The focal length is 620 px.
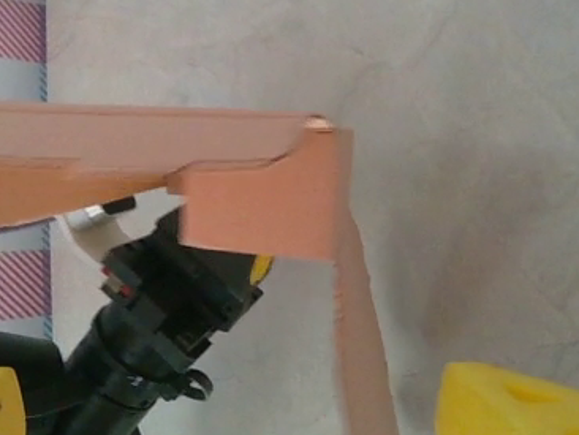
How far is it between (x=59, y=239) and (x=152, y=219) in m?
0.23

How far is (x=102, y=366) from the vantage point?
333 mm

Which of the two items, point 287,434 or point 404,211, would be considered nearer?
point 404,211

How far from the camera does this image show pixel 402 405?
37.0cm

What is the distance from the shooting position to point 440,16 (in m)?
0.34

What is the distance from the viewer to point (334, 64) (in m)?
0.40

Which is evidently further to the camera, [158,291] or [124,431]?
[124,431]

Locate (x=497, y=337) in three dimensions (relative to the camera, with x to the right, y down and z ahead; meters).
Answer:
(0.102, 0.059, 0.327)

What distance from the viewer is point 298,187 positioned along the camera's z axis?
17.8cm

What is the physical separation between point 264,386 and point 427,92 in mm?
238

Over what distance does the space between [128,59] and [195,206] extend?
470mm

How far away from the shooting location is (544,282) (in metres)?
0.31

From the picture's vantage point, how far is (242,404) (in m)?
0.48

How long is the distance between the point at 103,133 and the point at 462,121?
217 millimetres

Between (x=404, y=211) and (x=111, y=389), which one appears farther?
(x=404, y=211)

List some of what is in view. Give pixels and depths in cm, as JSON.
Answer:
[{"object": "box", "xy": [257, 196], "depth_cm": 17.9}]

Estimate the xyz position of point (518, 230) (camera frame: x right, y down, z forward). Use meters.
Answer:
(0.110, 0.005, 0.317)

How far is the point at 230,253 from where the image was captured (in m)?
0.31
